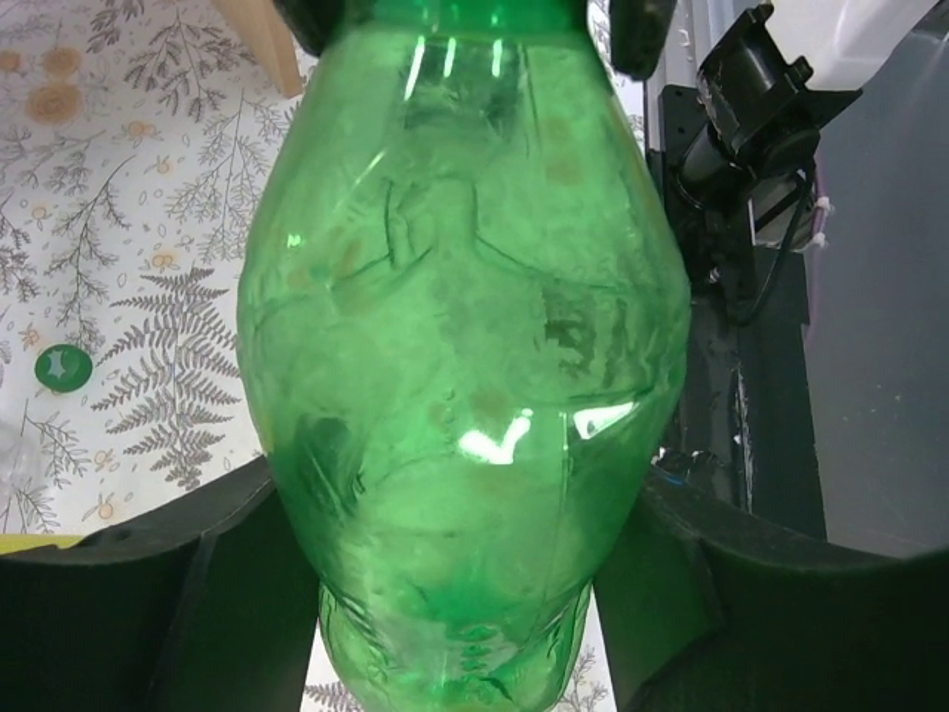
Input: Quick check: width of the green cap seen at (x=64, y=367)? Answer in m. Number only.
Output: 0.032
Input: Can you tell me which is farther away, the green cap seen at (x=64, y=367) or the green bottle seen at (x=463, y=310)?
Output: green cap
